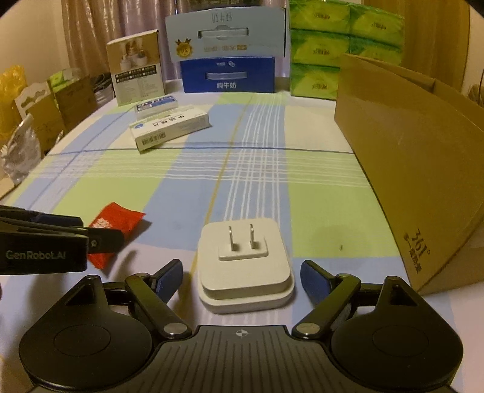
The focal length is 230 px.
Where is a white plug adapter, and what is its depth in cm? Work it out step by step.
Position in the image: (244, 266)
Opposite edges: (198, 269), (289, 261)
Size in the image = √((289 - 198)² + (269 - 261)²) = 91 px
Real size ≈ 5.1 cm
Distance from the camera = focal length × real size / size in the image = 230 × 5.1 / 91 = 12.9 cm
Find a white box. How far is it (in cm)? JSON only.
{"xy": [152, 133], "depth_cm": 29.9}
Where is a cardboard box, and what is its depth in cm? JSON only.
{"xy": [232, 30], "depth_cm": 37.7}
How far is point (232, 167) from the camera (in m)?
0.265
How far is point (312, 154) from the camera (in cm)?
28.1
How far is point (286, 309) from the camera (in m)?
0.137
